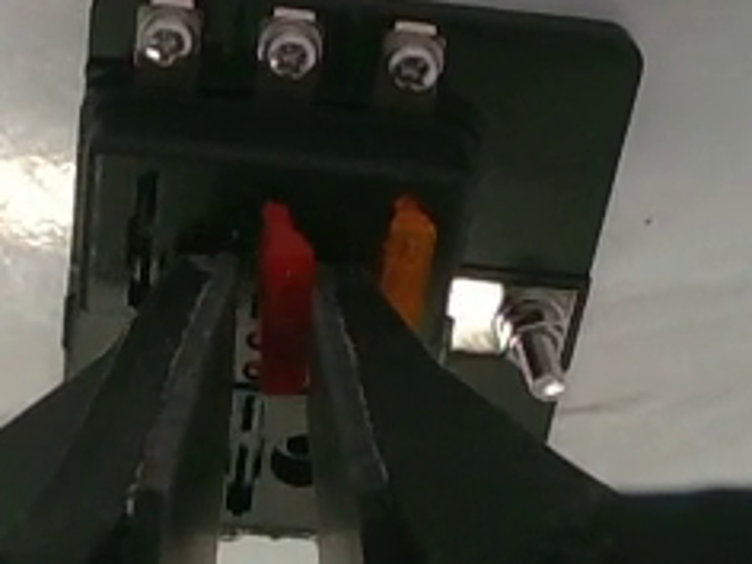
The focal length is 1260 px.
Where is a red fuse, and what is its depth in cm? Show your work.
Location: (288, 262)
Edge pixels: (286, 208), (286, 393)
Apparent size = 393 - 208 = 185 px
True size ≈ 2.2 cm
Depth = focal length · true size / apparent size = 1260 · 2.2 / 185 = 15.0 cm
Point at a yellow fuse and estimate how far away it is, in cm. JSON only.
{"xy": [415, 237], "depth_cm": 15.3}
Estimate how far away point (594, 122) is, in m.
0.16
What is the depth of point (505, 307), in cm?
17.4
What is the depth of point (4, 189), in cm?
17.0
